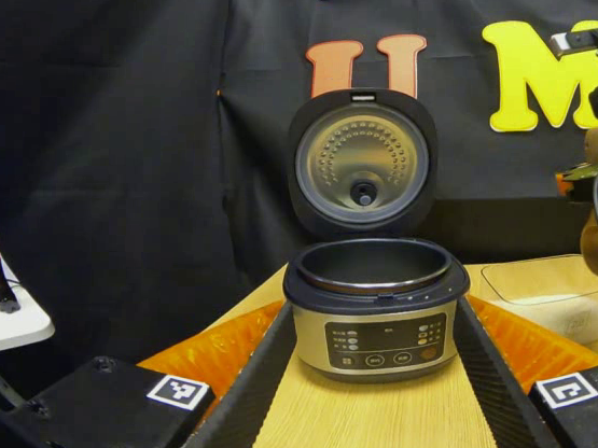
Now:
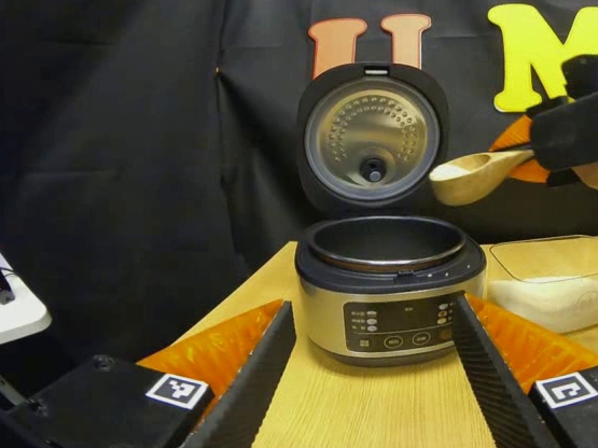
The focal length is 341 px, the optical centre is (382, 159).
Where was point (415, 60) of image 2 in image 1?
[410, 82]
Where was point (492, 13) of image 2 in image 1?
[487, 31]
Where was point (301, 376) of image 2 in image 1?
[289, 388]
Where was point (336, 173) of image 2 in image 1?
[328, 197]
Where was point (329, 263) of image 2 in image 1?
[315, 285]
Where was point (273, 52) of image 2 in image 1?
[272, 74]
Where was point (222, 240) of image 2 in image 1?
[224, 258]
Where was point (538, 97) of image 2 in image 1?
[534, 115]
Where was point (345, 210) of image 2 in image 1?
[337, 232]
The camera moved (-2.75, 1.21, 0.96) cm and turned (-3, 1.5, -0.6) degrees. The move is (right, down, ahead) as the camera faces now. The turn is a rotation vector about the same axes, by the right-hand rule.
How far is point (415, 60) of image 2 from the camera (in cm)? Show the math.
Match in image 1: (410, 82)
Lens distortion: too large to triangulate
Depth ≈ 76.4 cm
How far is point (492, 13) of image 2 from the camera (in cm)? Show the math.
Match in image 1: (487, 31)
Lens distortion: too large to triangulate
Depth ≈ 69.5 cm
